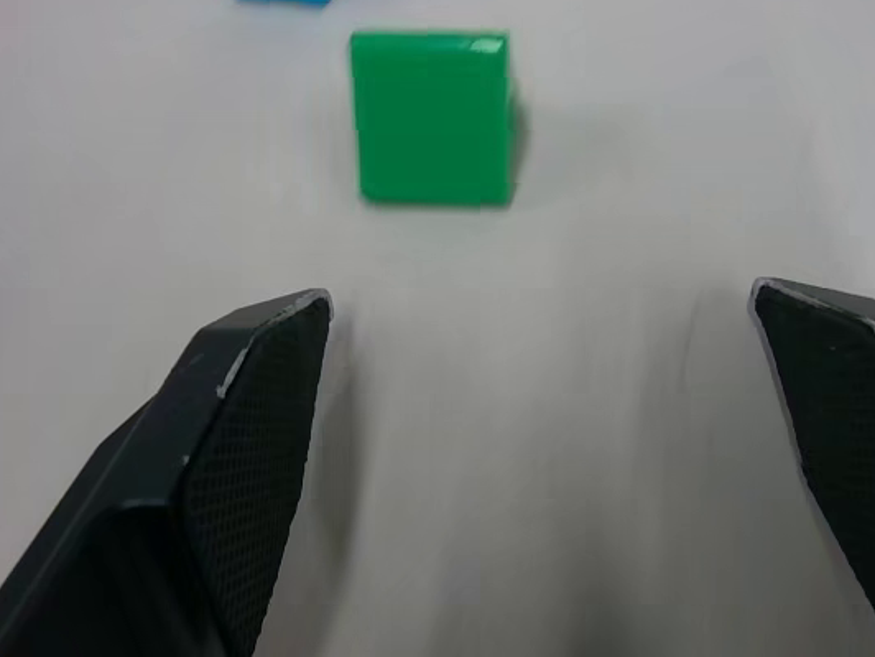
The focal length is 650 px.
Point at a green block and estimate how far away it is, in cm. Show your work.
Position in the image: (431, 89)
Edges: (432, 32), (432, 203)
Apparent span = 203 - 32 = 171 px
Real span ≈ 3.2 cm
Distance = focal length * real span / apparent span = 650 * 3.2 / 171 = 12.2 cm
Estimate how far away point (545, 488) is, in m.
0.095
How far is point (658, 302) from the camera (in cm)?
11.3
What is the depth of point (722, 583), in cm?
8.5
